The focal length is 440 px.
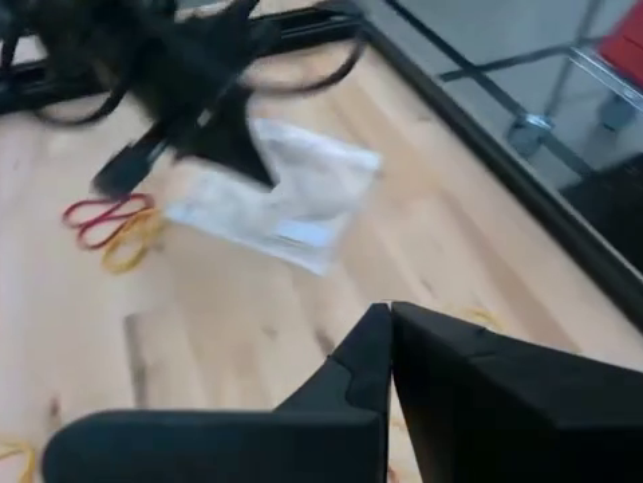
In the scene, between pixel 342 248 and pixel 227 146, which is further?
pixel 342 248

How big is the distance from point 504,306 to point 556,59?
2.007 metres

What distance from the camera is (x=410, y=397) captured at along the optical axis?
74 millimetres

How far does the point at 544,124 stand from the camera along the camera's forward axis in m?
1.380

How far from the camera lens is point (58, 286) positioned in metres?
0.364

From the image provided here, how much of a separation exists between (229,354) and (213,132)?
16.1cm

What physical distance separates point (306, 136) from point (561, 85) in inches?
46.00

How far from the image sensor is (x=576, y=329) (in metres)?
0.320

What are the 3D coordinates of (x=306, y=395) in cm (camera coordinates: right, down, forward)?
(-0.2, 2.3, 6.4)

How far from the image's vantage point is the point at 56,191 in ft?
1.424

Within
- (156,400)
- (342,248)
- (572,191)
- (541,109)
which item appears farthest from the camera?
(541,109)

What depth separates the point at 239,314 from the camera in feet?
1.119

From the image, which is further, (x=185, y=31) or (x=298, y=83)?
(x=298, y=83)

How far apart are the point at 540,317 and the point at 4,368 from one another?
0.399m

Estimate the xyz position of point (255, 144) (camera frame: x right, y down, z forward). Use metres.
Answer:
(-0.050, -0.074, 0.337)

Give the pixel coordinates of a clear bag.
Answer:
(276, 193)

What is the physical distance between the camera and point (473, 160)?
441mm

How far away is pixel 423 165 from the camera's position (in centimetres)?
43.9
